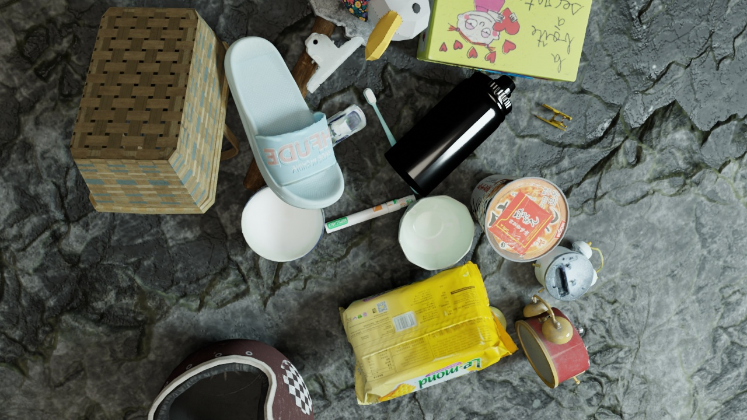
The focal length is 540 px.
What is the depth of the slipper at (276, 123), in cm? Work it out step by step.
Opposite edges: (254, 37), (315, 209)
Physical size across the line of sight ≈ 24.0 cm
Size in the image = √((315 − 254)² + (209 − 37)²) = 182 px
Depth = focal length × physical size / size in the image = 540 × 24.0 / 182 = 71.2 cm
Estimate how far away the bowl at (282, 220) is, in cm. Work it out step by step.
Opposite edges: (242, 211), (318, 242)
Physical size across the line of sight ≈ 12.0 cm
Size in the image = √((318 − 242)² + (242 − 211)²) = 82 px
Depth = focal length × physical size / size in the image = 540 × 12.0 / 82 = 79.0 cm
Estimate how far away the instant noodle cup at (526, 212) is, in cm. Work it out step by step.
Opposite edges: (471, 209), (568, 209)
Physical size across the line of sight ≈ 14.6 cm
Size in the image = 568 − 471 = 97 px
Depth = focal length × physical size / size in the image = 540 × 14.6 / 97 = 81.3 cm
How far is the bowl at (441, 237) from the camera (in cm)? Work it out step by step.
Opposite edges: (398, 232), (474, 232)
Physical size across the line of sight ≈ 11.8 cm
Size in the image = 474 − 398 = 76 px
Depth = focal length × physical size / size in the image = 540 × 11.8 / 76 = 83.8 cm
